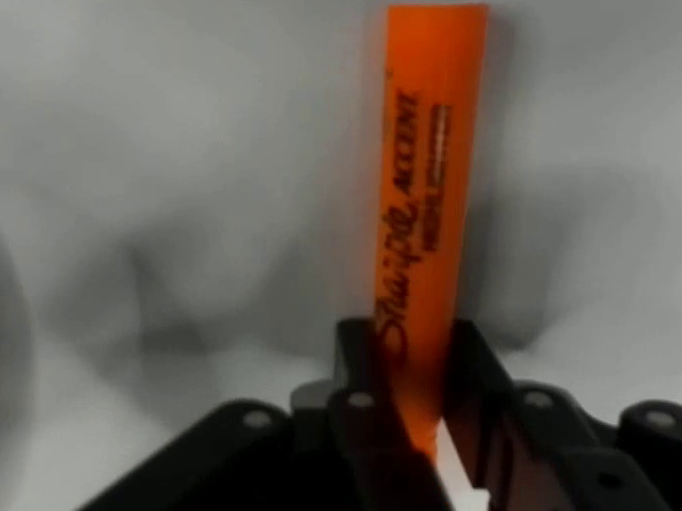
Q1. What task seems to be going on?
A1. The gripper seems to be grasping or holding a highlighter.

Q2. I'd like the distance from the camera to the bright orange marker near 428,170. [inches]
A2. 5.5 in

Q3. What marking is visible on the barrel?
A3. Dark printed lettering

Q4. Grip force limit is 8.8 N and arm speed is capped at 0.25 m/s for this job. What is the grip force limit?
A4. The grip force limit is 8.8 N.

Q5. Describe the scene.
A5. An orange Sharpie Accent highlighter sits between the black fingers of a gripper at the bottom of the view. The background is a plain, pale grey surface with soft, blurry shadows.

